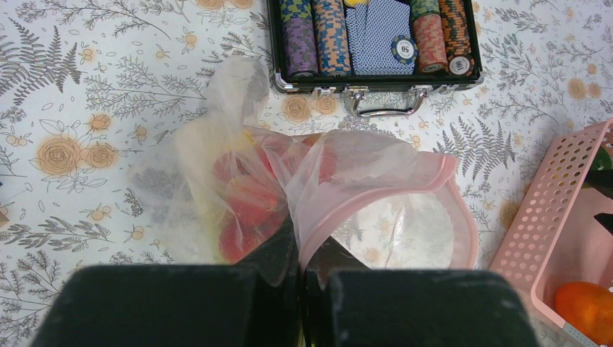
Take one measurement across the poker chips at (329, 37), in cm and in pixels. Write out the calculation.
Real size ≈ 4.0 cm
Endpoints: (315, 39), (347, 35)
Size in the image = sqrt((347 - 315)^2 + (39 - 35)^2) = 32 px
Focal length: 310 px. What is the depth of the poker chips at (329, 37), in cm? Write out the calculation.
Distance = focal length * real size / size in the image = 310 * 4.0 / 32 = 38.8 cm
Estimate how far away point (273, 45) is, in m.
0.375
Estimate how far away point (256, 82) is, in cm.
38.7
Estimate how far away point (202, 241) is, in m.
0.355
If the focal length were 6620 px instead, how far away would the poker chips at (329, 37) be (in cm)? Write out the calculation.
Distance = focal length * real size / size in the image = 6620 * 4.0 / 32 = 827.5 cm
